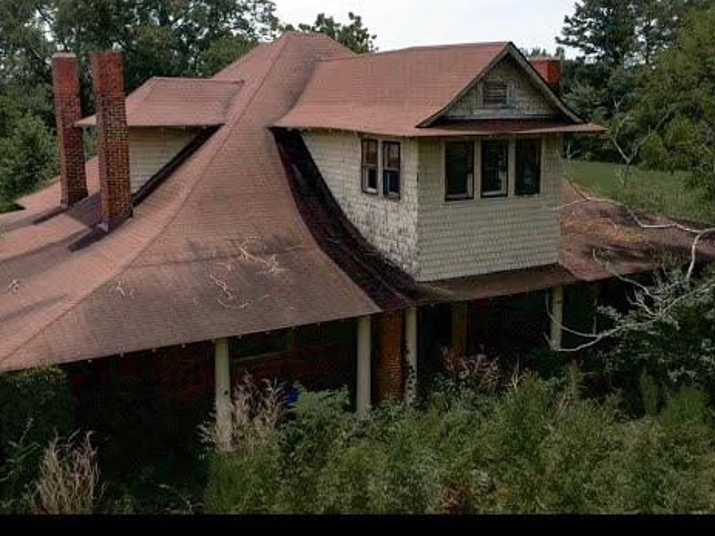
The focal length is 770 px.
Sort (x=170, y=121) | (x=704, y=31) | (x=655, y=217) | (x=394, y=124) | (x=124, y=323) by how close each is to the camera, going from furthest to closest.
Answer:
(x=704, y=31), (x=655, y=217), (x=170, y=121), (x=394, y=124), (x=124, y=323)

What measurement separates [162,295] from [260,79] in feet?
25.8

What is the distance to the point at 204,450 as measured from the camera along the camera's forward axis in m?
12.0

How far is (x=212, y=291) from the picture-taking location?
12.5 meters

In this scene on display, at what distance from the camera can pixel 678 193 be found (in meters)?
28.3

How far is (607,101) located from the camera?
47503mm

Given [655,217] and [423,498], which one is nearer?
[423,498]

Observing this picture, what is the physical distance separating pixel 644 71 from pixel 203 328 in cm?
3698

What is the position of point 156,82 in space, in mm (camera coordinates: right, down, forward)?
(-4578, -4229, 17446)

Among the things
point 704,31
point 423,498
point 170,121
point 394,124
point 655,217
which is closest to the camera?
point 423,498

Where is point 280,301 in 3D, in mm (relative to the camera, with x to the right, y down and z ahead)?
(-1259, 552, 12593)

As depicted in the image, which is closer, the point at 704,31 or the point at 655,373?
the point at 655,373

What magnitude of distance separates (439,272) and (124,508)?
679cm

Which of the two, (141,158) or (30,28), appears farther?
(30,28)

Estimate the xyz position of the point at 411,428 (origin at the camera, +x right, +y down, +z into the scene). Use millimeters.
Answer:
(775, 2290, 11034)

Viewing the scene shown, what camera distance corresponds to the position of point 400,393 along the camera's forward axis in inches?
559

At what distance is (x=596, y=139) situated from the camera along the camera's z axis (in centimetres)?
4324

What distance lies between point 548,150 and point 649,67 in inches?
1528

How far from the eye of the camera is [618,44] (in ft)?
171

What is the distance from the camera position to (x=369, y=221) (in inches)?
595

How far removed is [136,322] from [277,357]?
9.99 feet

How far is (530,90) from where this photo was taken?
14.8 metres

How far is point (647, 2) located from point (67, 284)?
5411cm
